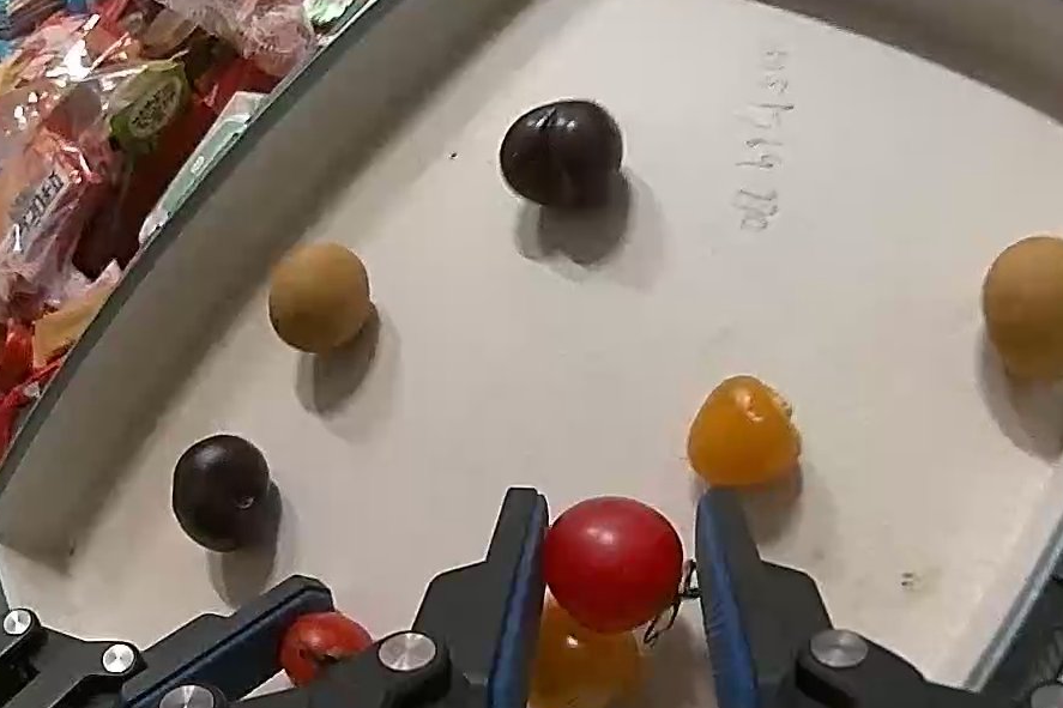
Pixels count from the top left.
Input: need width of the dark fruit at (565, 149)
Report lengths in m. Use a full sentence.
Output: Edge to edge, the dark fruit at (565, 149) spans 0.029 meters.
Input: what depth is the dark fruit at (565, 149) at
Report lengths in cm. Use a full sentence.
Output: The z-distance from the camera to the dark fruit at (565, 149) is 16.1 centimeters.
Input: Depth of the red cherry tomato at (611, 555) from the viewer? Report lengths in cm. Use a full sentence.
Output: The range from the camera to the red cherry tomato at (611, 555) is 10.8 centimeters.
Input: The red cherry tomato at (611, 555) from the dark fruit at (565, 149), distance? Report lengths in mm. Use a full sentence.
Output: The red cherry tomato at (611, 555) and the dark fruit at (565, 149) are 92 millimeters apart.
